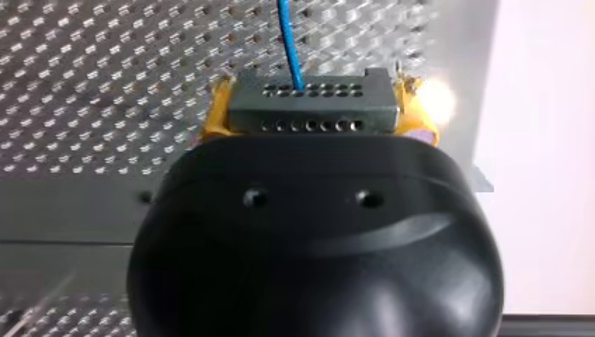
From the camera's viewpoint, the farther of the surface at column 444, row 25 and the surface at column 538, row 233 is the surface at column 538, row 233.
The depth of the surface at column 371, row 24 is 33.8 cm.
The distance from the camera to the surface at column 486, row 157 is 38.5 cm.
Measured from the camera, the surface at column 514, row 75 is 35.9 cm away.
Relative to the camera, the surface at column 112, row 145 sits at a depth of 36.3 cm.
